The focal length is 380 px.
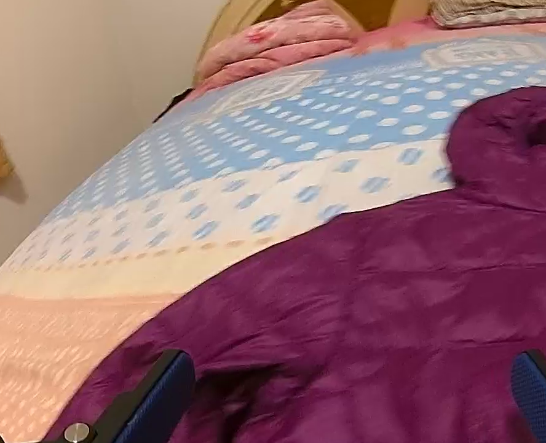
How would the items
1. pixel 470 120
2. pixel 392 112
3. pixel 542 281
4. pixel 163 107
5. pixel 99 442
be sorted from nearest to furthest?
1. pixel 99 442
2. pixel 542 281
3. pixel 470 120
4. pixel 392 112
5. pixel 163 107

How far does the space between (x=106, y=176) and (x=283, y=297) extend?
0.715m

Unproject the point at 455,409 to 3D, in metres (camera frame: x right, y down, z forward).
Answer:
(0.078, 0.084, 0.138)

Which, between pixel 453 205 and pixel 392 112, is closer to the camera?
pixel 453 205

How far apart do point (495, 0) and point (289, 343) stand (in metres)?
1.446

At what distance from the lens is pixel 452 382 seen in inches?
5.93

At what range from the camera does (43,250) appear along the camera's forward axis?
0.588 m

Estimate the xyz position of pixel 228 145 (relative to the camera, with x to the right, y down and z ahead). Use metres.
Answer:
(-0.080, -0.130, 0.648)

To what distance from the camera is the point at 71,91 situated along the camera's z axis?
171.6cm

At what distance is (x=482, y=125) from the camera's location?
1.122ft

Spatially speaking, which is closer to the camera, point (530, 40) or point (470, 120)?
point (470, 120)

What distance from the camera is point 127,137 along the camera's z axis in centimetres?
211.5

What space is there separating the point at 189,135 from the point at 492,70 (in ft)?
2.140

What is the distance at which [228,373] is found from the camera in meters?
0.183

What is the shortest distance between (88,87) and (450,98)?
192.2 cm

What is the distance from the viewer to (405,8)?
4.528 feet

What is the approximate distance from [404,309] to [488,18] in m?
1.321

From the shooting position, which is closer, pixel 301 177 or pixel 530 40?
pixel 301 177

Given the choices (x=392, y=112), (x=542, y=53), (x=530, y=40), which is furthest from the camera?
(x=530, y=40)

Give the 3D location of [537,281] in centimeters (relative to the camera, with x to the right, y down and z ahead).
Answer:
(15.0, 3.4, 17.7)

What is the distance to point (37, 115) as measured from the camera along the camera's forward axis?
60.00 inches

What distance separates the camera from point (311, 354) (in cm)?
18.8

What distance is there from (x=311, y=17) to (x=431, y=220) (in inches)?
48.83
